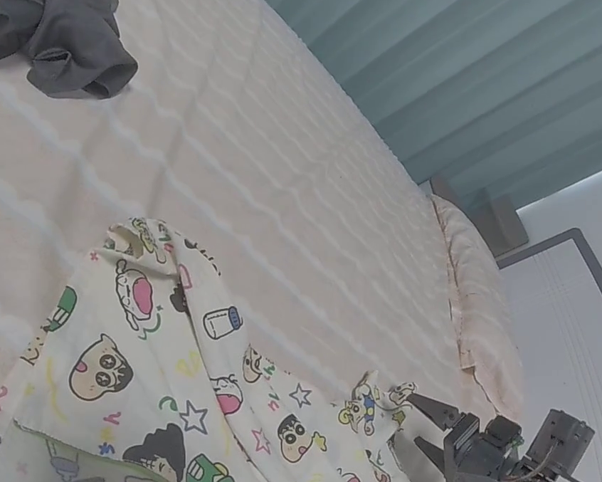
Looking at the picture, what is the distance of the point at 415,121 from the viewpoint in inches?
58.13

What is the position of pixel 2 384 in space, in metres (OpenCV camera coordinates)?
(-0.181, 0.081, 0.170)

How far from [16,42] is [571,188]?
190.2cm

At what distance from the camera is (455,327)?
2.771ft

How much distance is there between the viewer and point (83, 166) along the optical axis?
296 millimetres

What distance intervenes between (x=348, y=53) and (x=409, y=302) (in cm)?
104.7

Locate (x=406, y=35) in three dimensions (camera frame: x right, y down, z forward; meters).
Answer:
(0.388, -0.759, 1.274)

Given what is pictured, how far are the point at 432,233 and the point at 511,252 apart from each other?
1.906 feet

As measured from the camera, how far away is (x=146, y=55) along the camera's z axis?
1.452ft

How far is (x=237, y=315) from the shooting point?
300 millimetres

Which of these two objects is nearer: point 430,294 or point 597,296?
point 430,294

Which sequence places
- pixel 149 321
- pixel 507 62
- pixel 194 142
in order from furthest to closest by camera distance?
pixel 507 62
pixel 194 142
pixel 149 321

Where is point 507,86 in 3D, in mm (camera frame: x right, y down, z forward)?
(800, -620, 1314)

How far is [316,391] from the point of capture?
377mm

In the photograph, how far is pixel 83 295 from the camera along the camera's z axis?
23.9 centimetres

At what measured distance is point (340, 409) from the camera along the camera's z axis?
0.38 meters

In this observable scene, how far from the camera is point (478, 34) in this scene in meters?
1.22

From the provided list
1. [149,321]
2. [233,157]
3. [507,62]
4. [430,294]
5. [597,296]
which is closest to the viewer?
[149,321]

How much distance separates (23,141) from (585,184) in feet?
6.24

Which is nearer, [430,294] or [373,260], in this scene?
[373,260]

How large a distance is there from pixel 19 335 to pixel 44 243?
0.241ft

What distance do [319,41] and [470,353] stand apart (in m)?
1.19

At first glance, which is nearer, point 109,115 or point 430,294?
point 109,115
